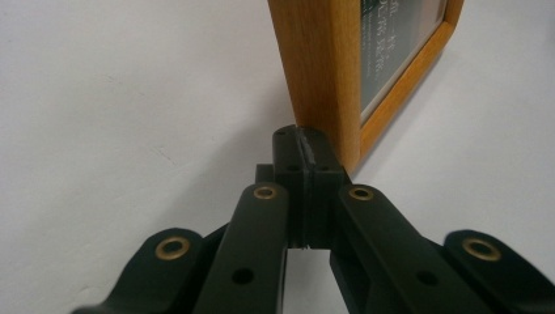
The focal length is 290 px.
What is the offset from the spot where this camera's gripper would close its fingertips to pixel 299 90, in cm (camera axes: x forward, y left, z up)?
(-2.0, -0.2, 1.6)

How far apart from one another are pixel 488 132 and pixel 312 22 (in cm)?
12.8

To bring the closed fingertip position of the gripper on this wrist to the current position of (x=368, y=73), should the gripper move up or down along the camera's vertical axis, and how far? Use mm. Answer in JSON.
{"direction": "up", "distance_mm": 24}

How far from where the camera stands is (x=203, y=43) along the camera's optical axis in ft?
0.473

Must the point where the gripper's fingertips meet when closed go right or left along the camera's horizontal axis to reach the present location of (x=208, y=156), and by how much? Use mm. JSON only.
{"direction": "left", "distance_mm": 34}

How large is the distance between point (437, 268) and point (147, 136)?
112 mm

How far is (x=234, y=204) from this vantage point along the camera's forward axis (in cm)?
11.3

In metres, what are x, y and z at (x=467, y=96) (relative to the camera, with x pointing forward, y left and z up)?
(0.154, -0.104, 0.033)

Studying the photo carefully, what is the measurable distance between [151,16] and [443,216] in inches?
6.76

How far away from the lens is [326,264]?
108 mm

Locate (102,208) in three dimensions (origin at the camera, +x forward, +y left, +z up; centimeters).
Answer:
(10.5, 6.5, -1.9)

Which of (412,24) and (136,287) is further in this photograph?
(412,24)

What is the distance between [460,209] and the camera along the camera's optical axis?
126 millimetres

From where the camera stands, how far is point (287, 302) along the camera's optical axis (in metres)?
0.101

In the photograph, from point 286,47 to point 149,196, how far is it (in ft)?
0.249

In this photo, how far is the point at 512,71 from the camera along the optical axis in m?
0.167

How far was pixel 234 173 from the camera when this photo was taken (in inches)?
4.66

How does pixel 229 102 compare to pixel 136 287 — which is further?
pixel 229 102

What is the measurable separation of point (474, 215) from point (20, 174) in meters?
0.187

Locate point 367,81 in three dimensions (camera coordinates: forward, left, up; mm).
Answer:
(98, -31, 26)

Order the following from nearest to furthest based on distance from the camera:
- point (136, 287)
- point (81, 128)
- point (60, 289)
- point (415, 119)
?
point (136, 287) → point (60, 289) → point (81, 128) → point (415, 119)

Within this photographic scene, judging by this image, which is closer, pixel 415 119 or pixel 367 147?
pixel 367 147

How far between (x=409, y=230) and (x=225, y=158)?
8.0 cm

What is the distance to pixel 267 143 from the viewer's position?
126 millimetres

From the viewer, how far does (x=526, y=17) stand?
189mm

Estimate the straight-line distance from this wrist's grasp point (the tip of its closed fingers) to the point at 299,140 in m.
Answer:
0.016

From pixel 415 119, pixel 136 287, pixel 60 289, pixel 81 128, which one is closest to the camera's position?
pixel 136 287
